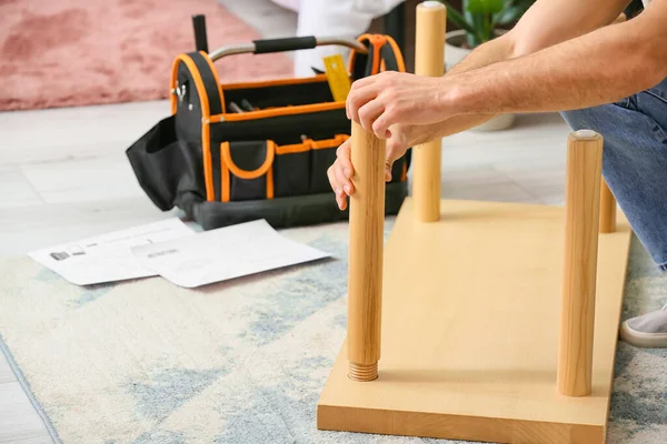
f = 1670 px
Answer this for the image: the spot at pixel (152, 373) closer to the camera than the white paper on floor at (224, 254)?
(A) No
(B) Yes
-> (B) Yes
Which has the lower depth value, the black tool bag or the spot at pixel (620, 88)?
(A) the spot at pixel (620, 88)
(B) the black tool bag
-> (A) the spot at pixel (620, 88)
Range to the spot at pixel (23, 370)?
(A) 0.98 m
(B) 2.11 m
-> (B) 2.11 m
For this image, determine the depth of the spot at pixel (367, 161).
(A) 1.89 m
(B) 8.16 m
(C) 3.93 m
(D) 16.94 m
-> (A) 1.89 m
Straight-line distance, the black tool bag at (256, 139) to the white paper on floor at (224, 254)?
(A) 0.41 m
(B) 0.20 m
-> (B) 0.20 m
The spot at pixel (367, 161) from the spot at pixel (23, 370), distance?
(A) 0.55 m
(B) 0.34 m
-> (A) 0.55 m
